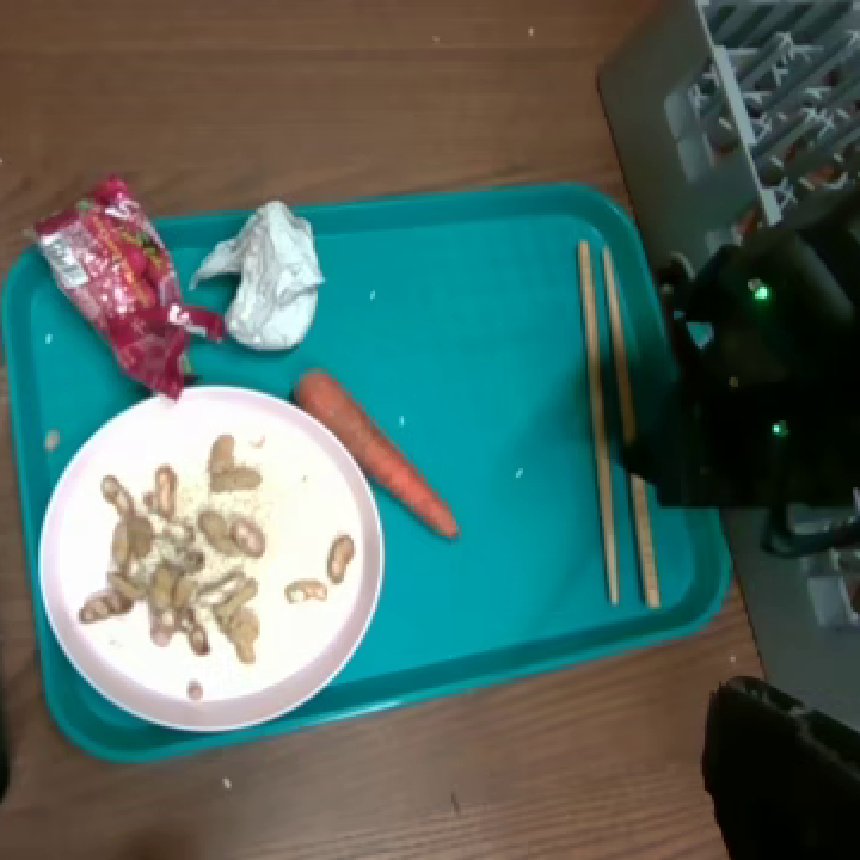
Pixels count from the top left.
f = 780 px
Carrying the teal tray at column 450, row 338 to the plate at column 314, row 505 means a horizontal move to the left in the frame.
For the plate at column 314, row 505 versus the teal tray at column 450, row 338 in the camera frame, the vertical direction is down.
